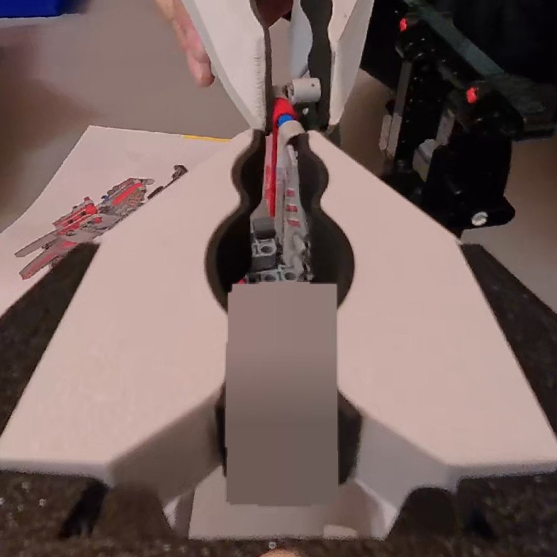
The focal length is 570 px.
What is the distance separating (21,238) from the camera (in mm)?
346

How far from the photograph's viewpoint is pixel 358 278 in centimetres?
9.1

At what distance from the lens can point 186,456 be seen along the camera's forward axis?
2.87 inches

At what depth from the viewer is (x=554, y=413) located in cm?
7.2

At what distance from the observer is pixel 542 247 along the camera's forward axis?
35.1cm

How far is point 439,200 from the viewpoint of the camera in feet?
0.562

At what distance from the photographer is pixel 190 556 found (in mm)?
56

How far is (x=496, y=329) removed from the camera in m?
0.082
